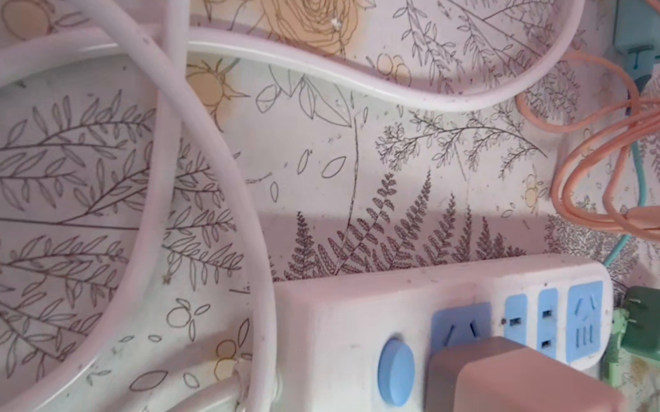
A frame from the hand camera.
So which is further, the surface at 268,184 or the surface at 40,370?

I think the surface at 268,184.

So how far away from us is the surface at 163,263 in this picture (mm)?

Somewhere near 127 mm.

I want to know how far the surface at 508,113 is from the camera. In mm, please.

Close to 220 mm.

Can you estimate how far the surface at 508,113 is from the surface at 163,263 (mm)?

Somewhere around 179 mm.

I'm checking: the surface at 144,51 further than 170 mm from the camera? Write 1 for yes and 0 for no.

0

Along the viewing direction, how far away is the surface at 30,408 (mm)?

Looks like 106 mm.

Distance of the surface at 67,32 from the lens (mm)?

Somewhere near 108 mm.

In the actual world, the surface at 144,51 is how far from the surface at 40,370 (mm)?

approx 83 mm

